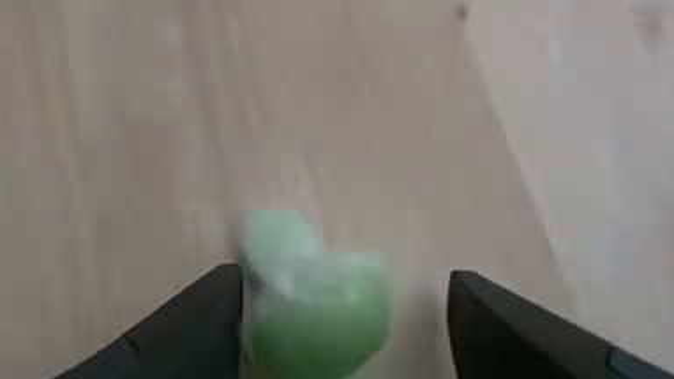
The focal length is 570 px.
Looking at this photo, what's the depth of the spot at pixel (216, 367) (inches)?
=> 3.1
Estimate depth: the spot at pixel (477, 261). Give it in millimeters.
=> 124
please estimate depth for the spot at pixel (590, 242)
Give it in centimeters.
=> 13.0
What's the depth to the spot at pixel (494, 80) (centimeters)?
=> 14.0
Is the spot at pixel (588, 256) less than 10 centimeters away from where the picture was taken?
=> no
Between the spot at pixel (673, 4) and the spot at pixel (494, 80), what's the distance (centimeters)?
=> 5.8
